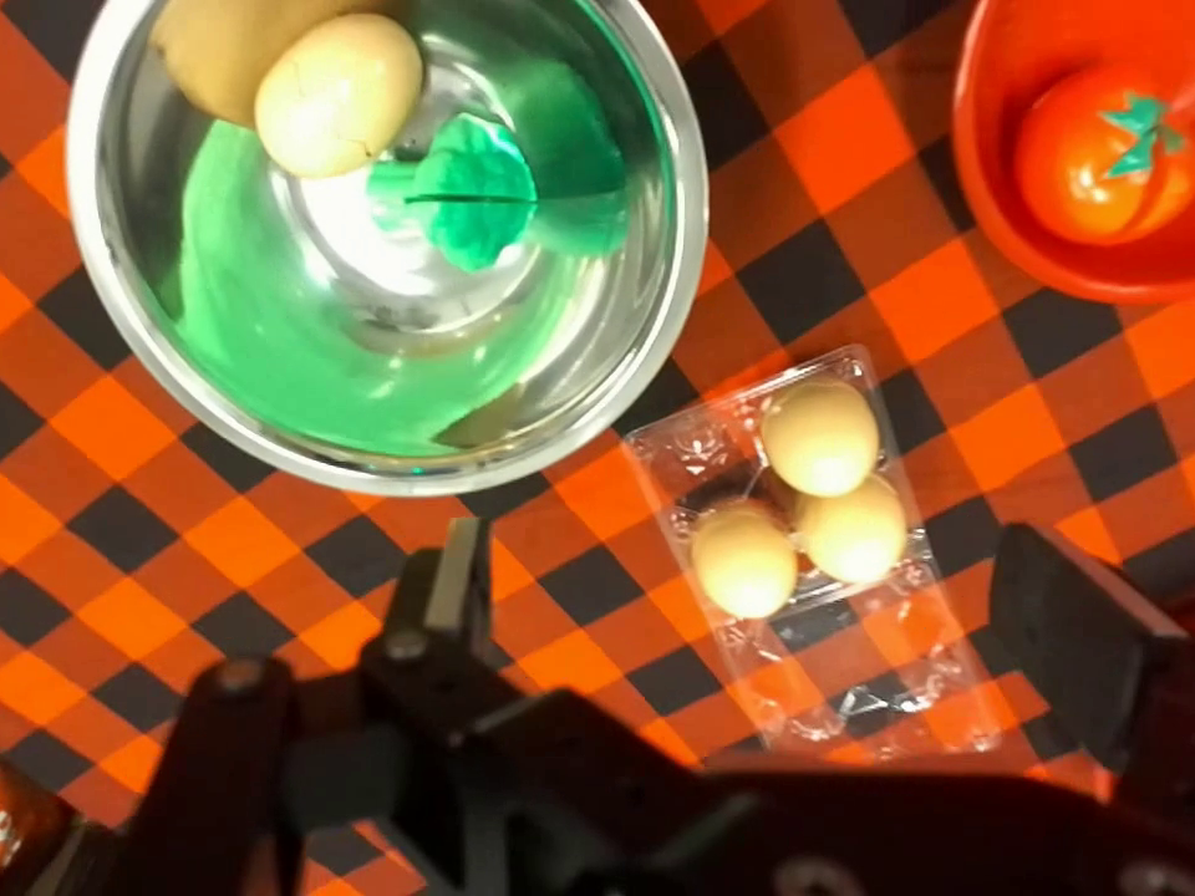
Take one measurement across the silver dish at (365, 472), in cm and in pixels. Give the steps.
Real size: about 20.0 cm
Edges: (80, 248), (702, 248)
Apparent size = 702 - 80 = 622 px
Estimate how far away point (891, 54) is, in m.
0.332
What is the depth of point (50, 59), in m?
0.335
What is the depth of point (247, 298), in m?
0.341
